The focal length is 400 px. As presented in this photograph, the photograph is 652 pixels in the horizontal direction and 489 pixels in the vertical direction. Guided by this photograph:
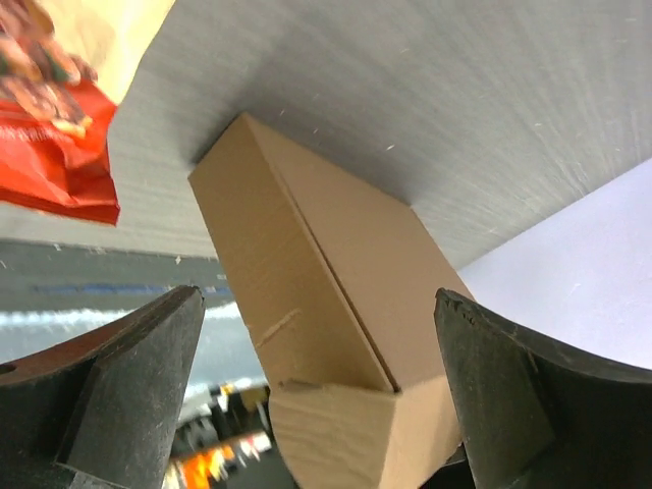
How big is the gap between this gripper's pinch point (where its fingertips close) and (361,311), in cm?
4.6

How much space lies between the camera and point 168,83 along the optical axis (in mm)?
207

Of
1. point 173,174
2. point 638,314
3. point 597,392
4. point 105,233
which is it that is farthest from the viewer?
point 638,314

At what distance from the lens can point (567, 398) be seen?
68mm

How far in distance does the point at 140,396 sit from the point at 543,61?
13.86 inches

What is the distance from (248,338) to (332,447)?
1.697ft

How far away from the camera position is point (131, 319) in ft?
0.346

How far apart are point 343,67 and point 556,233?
66.2cm

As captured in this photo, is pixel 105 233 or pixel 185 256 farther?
pixel 185 256

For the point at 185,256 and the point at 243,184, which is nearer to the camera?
the point at 243,184

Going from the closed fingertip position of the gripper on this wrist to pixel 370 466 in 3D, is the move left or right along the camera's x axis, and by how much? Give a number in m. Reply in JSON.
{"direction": "right", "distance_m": 0.021}

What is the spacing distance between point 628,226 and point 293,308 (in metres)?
0.726

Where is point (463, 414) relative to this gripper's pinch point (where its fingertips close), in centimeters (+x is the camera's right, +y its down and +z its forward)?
(4.4, 3.2, -3.1)

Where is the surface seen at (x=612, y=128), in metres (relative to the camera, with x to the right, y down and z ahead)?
(0.341, -0.141, 0.472)

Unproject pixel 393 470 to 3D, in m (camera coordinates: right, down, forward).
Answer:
(0.029, 0.099, 0.175)

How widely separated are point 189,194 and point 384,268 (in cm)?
15.1

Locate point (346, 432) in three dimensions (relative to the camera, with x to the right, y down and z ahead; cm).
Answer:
(0.8, 7.9, 17.0)

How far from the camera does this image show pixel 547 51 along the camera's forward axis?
30.0cm

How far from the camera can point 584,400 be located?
0.064 m

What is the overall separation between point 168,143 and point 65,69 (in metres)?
0.104

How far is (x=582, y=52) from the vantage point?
0.317m

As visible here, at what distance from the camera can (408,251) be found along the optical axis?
1.068 ft

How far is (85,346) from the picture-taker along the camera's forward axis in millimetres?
86

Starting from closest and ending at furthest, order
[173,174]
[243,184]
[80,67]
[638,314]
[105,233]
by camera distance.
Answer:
[80,67]
[243,184]
[173,174]
[105,233]
[638,314]

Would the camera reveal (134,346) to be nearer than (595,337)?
Yes

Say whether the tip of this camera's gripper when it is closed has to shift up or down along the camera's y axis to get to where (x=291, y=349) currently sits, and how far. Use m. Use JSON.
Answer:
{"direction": "down", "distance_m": 0.033}

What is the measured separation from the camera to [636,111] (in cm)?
45.6
